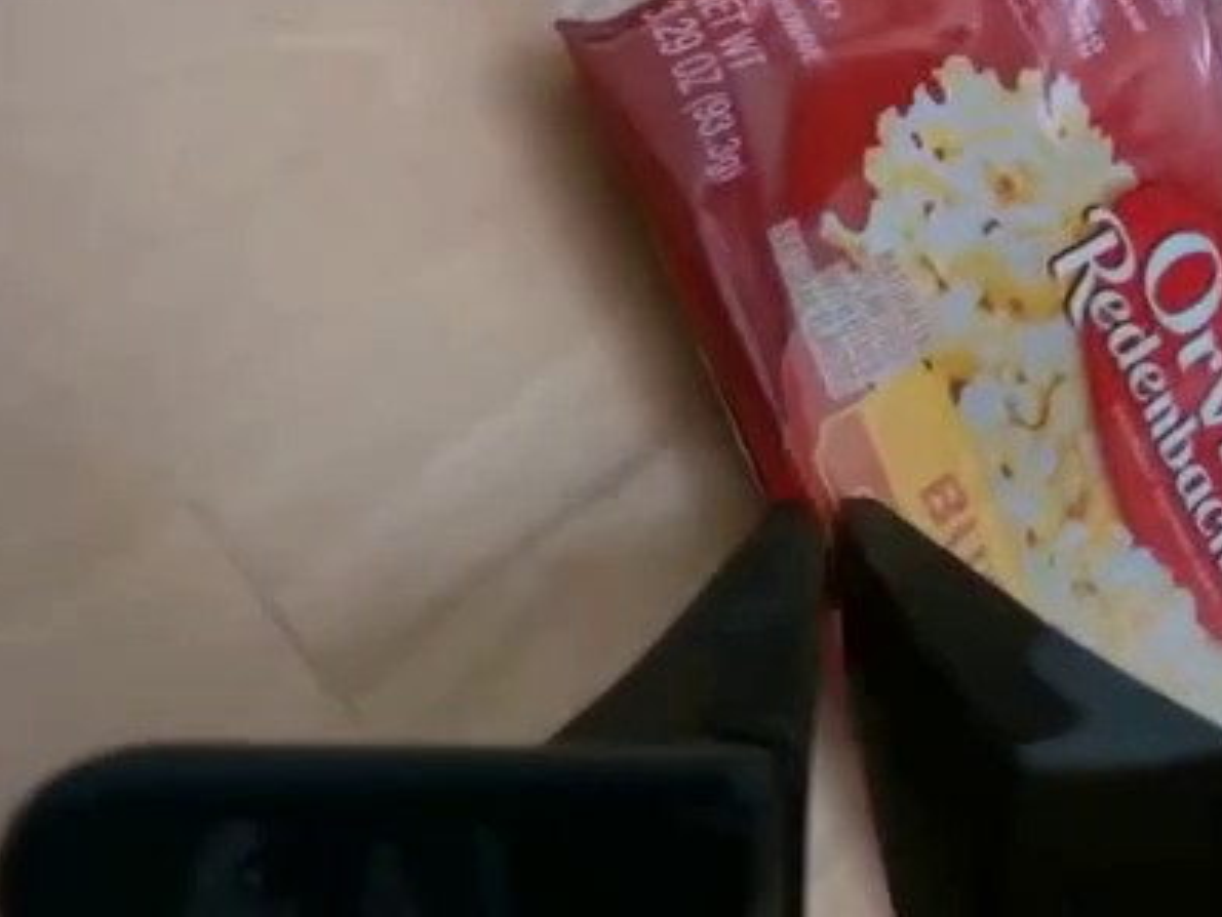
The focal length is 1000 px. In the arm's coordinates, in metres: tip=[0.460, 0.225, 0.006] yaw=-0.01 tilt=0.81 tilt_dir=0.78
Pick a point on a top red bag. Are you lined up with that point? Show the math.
Top red bag: pixel (795, 438)
Where the gripper would land if lowered vertically: (800, 537)
Offset right in the picture ≈ -0.008 m
Offset up in the picture ≈ 0.010 m
Picture right, in the arm's axes = (cos(yaw), sin(yaw)) = (cos(-0.01), sin(-0.01)) = (1.000, -0.010)
Picture up, in the arm's axes = (-sin(yaw), cos(yaw)) = (0.010, 1.000)
Move = offset right × picture right + offset up × picture up = -0.008 × (1.000, -0.010) + 0.010 × (0.010, 1.000) = (-0.008, 0.010) m
New position = tip + move = (0.460, 0.225) + (-0.008, 0.010) = (0.452, 0.235) m
Distance to move = √((-0.008)² + 0.010²) = 0.013 m
Lined up (within 0.02 m)? 0.013 < 0.02, so yes
